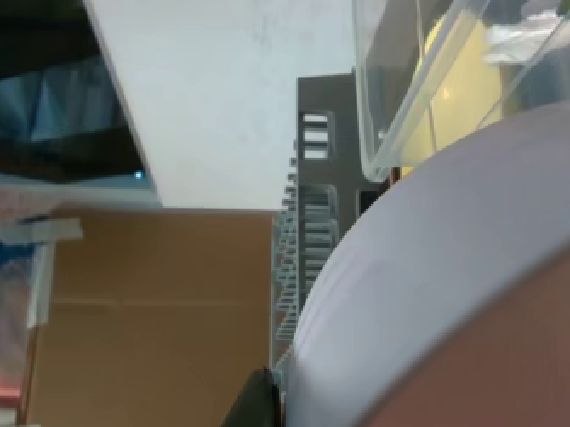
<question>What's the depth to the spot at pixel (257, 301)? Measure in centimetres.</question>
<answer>120.4</answer>
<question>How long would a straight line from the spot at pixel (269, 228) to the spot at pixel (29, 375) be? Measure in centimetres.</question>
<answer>59.7</answer>
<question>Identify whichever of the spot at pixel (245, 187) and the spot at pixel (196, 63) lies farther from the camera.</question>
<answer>spot at pixel (245, 187)</answer>
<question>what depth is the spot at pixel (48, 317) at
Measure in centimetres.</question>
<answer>119.0</answer>
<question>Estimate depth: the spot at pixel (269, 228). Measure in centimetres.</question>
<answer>125.5</answer>
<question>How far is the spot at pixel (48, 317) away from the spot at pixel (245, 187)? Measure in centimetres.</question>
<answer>51.5</answer>
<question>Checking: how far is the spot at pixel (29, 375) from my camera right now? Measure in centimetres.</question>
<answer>115.3</answer>
